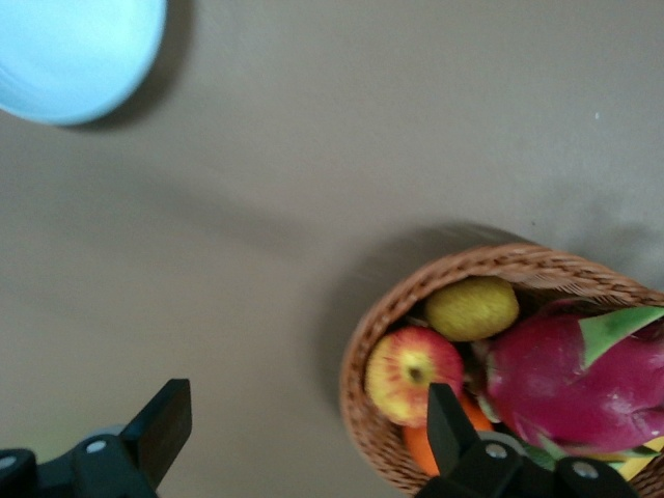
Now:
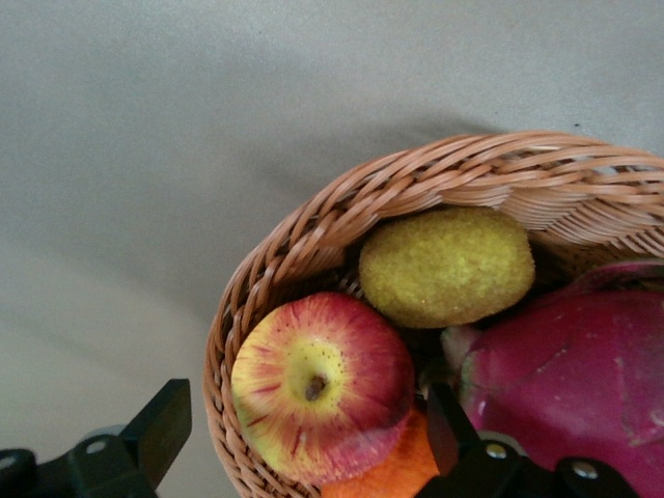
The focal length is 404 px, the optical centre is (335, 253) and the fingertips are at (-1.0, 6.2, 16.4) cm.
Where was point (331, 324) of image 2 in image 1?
[420, 343]
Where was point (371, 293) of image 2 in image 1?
[437, 324]
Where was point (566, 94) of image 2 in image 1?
[526, 207]
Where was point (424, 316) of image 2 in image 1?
[466, 335]
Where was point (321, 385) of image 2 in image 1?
[418, 374]
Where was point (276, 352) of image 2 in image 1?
[395, 359]
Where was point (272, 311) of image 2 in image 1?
[384, 338]
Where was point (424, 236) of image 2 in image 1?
[464, 294]
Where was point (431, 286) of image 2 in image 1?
[470, 320]
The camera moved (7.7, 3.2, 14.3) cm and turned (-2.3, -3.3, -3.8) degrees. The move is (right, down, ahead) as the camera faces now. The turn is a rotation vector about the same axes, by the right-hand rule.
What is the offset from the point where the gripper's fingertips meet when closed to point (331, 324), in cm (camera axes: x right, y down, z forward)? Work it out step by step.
In image 1: (420, 343)
Lens distortion: small
Without the rotation = (420, 343) rotated by (2.3, 3.3, 3.8) degrees = (438, 333)
Shift in x = 438 - 331 = 107 px
Pixels from centre = 438 - 335 = 103 px
Depth = (focal length * move right - pixels from centre * move ahead) / shift = (404 * 7.7 - 103 * 14.3) / 107 = (3110.8 - 1472.9) / 107 = 1637.9 / 107 = 15.3 cm
Right of the camera = (x - centre x) * depth / focal length = (331 - 335) * 15.3 / 404 = -0.2 cm
Down from the camera = (y - centre y) * depth / focal length = (324 - 253) * 15.3 / 404 = 2.7 cm
Offset = (right, down, depth) - fingertips = (-0.2, 2.7, 15.3) - (-1.0, 6.2, 16.4) = (0.8, -3.5, -1.1) cm
Between the fingers? no
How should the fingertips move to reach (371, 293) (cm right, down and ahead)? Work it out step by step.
In image 1: (437, 324)
Lens distortion: small
Without the rotation = (437, 324) rotated by (2.3, 3.3, 3.8) degrees = (457, 316)
Shift in x = 457 - 371 = 86 px
Pixels from centre = 457 - 335 = 122 px
Depth = (focal length * move right - pixels from centre * move ahead) / shift = (404 * 7.7 - 122 * 14.3) / 86 = (3110.8 - 1744.6) / 86 = 1366.2 / 86 = 15.9 cm
Right of the camera = (x - centre x) * depth / focal length = (371 - 335) * 15.9 / 404 = 1.4 cm
Down from the camera = (y - centre y) * depth / focal length = (293 - 253) * 15.9 / 404 = 1.6 cm
Offset = (right, down, depth) - fingertips = (1.4, 1.6, 15.9) - (-1.0, 6.2, 16.4) = (2.4, -4.6, -0.5) cm
Between the fingers? no
